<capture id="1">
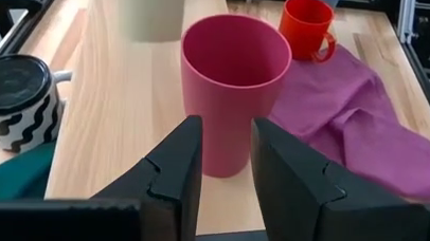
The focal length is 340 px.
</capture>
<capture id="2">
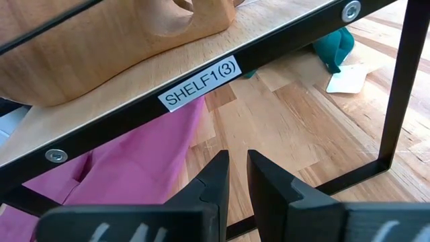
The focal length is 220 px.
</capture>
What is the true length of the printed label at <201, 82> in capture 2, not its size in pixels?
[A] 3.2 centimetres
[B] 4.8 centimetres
A
